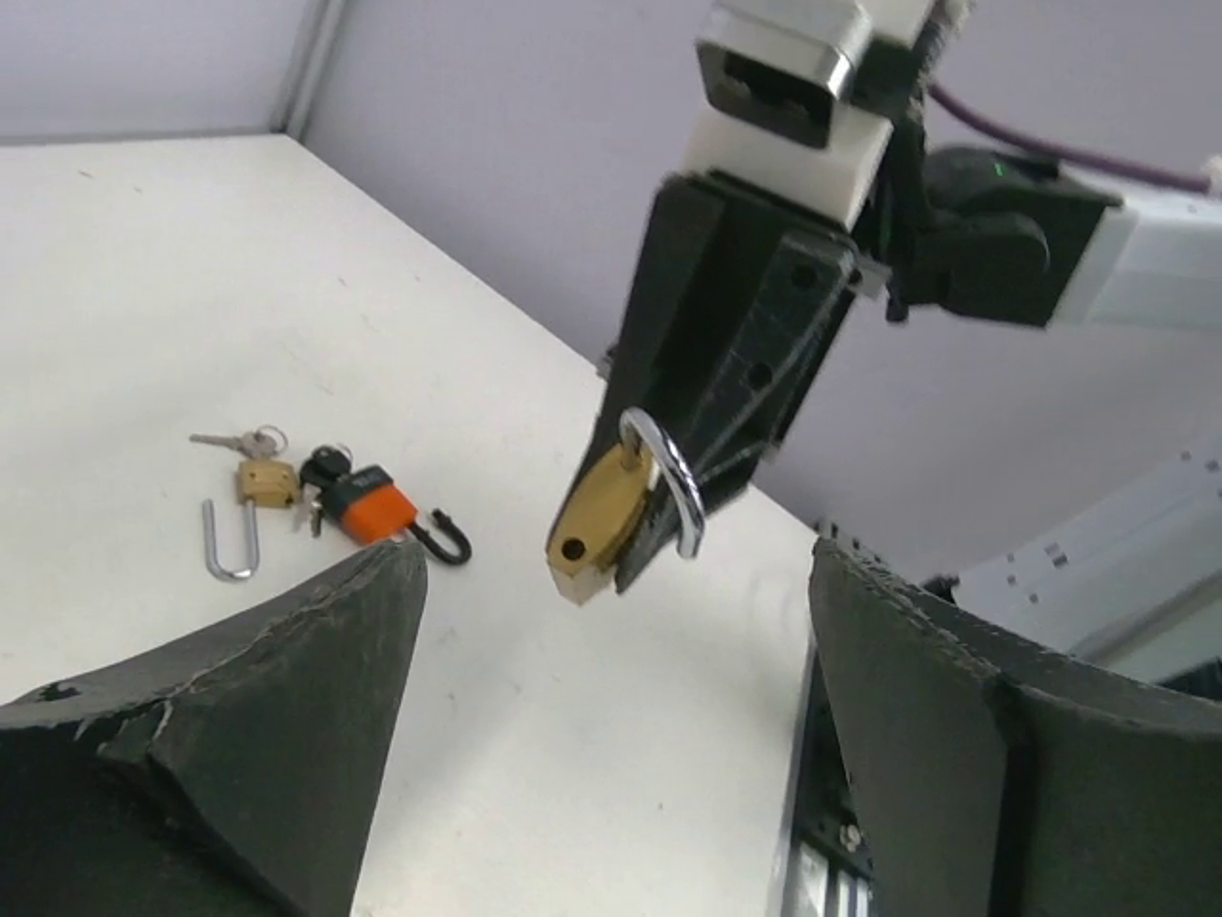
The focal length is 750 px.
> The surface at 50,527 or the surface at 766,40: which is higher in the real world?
surface at 766,40
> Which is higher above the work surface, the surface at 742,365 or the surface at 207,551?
surface at 742,365
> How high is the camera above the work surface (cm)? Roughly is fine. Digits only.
34
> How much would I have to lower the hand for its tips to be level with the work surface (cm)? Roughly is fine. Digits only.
25
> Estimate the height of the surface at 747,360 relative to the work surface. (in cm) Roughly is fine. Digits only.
26
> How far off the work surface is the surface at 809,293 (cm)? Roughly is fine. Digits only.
29
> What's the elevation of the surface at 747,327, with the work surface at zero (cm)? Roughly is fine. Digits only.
27
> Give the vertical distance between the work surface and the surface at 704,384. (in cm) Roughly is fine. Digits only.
25
